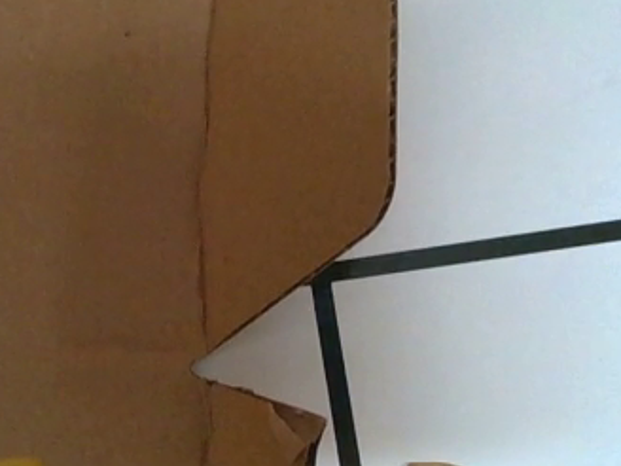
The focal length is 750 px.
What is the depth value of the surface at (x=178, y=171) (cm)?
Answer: About 15.2 cm from the camera.
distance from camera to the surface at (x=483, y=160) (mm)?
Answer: Close to 154 mm.
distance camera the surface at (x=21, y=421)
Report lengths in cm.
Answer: I'd estimate 14.2 cm.
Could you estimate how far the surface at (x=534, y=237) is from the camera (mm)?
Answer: 152 mm.
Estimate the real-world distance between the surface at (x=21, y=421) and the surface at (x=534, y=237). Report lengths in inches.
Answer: 4.2 in
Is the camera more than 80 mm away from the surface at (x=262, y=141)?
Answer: Yes.
